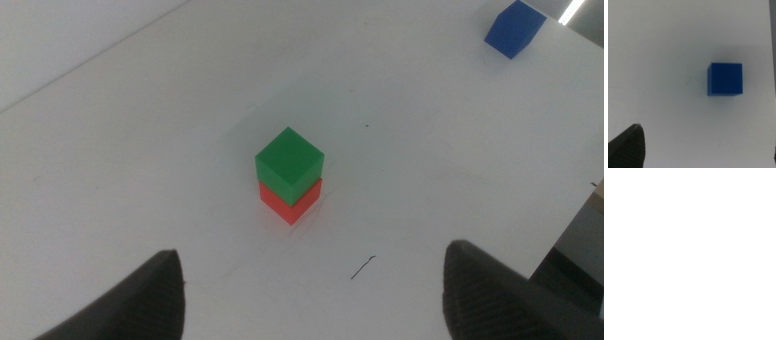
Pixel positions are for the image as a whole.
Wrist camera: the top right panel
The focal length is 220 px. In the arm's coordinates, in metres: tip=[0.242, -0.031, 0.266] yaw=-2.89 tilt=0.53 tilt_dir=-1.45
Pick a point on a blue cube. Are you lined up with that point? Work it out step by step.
Blue cube: at (724, 78)
Going straight down, the gripper lands at: (691, 125)
Error right in the picture ~ 0.047 m
Error up in the picture ~ 0.073 m
Picture right, in the arm's axes = (cos(yaw), sin(yaw)) = (cos(-2.89), sin(-2.89)) = (-0.969, -0.249)
Picture up, in the arm's axes = (-sin(yaw), cos(yaw)) = (0.249, -0.969)
Move = error right * picture right + error up * picture up = 0.047 * (-0.969, -0.249) + 0.073 * (0.249, -0.969) = (-0.027, -0.082) m
Target = tip + move = (0.242, -0.031) + (-0.027, -0.082) = (0.215, -0.113) m
Length of the move = sqrt((-0.027)**2 + (-0.082)**2) = 0.086 m
Lined up (within 0.02 m)? 0.086 >= 0.02, so no
